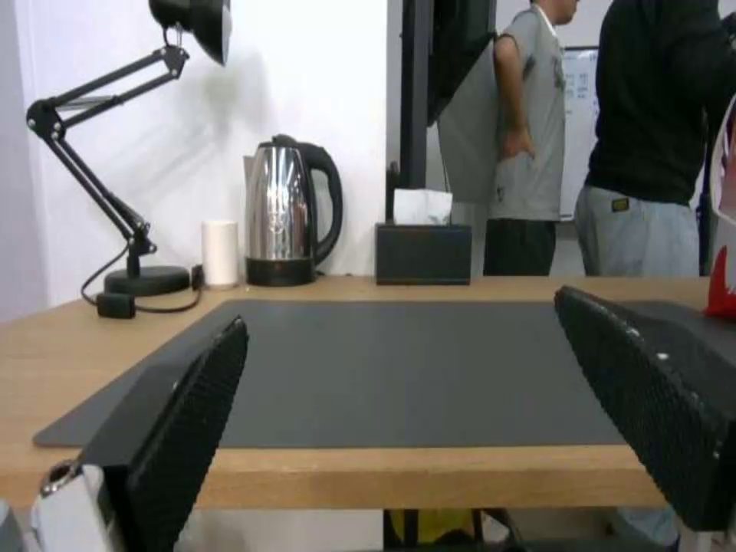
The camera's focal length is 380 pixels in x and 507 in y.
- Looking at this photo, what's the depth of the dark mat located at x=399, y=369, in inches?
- 13.5 inches
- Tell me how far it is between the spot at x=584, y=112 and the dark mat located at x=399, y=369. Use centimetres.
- 261.6 centimetres
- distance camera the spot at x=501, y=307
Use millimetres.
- 571 millimetres
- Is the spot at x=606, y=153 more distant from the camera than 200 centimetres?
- no
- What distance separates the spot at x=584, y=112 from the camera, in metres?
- 2.382 metres
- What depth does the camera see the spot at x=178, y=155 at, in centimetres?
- 84.4 centimetres
